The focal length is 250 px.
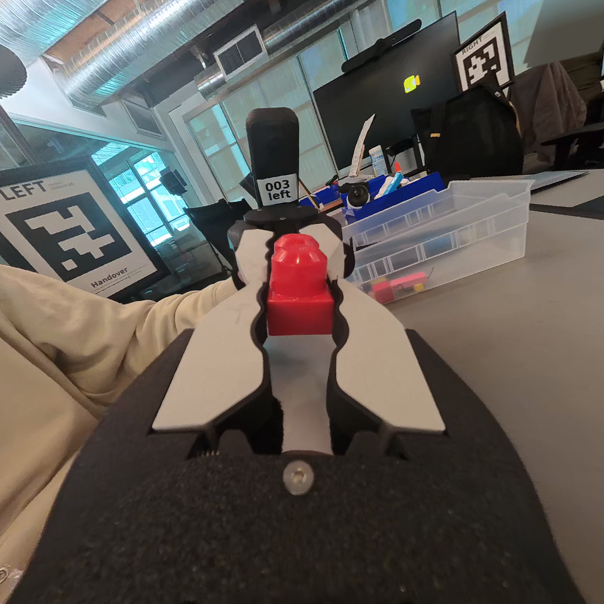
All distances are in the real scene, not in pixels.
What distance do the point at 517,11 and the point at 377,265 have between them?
20.772 ft

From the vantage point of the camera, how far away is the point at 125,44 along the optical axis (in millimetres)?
2530

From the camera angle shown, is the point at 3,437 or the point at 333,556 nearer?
the point at 333,556

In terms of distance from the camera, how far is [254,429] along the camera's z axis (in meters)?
0.07

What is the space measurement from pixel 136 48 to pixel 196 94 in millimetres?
1992

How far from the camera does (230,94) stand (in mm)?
4424

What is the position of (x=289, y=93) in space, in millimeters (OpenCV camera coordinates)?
(-215, -3607, 4379)

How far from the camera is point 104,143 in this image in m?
3.69

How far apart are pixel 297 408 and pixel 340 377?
0.23 metres

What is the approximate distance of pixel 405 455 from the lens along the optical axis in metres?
0.06

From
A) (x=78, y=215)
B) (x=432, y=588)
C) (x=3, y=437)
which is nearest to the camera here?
(x=432, y=588)

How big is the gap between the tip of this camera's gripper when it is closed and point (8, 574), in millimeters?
362

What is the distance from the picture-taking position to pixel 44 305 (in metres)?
0.36

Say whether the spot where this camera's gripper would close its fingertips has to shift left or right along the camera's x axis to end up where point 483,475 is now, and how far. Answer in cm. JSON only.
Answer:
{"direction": "right", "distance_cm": 3.9}

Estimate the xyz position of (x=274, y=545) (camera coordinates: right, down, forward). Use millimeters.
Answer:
(-4, 39, 41)

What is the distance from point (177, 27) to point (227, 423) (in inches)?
154.13

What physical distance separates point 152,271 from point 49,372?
1.211 ft

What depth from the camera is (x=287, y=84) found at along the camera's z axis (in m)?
4.33

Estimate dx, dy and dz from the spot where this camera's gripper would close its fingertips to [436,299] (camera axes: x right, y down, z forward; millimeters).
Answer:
(191, 7, 216)

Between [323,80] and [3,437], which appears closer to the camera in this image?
[3,437]

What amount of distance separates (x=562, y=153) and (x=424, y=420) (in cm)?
173.8

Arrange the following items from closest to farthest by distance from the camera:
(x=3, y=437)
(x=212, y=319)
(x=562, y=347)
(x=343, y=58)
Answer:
(x=212, y=319) < (x=562, y=347) < (x=3, y=437) < (x=343, y=58)

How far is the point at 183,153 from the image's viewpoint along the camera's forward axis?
15.067 feet

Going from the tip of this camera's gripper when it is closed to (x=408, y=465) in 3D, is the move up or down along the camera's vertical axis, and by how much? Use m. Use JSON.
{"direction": "down", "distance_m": 0.043}

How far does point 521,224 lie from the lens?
33.5cm

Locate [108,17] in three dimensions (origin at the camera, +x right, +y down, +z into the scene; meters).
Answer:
(-2.172, -3.192, 2.843)

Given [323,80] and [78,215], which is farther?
[323,80]
